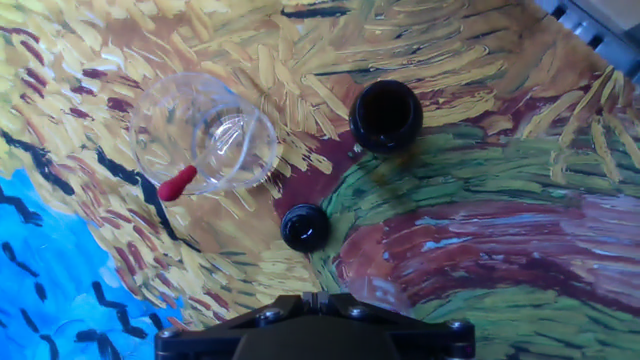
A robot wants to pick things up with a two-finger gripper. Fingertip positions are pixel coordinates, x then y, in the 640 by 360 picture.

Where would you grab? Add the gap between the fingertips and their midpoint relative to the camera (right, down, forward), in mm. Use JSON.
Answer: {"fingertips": [[340, 108], [432, 133]], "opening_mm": 70, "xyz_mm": [46, -40, 332]}

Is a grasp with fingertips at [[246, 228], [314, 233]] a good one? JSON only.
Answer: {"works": false, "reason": "finger_hits_object"}

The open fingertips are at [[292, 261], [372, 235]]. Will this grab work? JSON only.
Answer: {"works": false, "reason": "slips"}

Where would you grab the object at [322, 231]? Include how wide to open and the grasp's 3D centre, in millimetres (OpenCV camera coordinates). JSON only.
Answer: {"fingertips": [[283, 199], [328, 256]], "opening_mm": 65, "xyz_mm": [-15, 47, 406]}

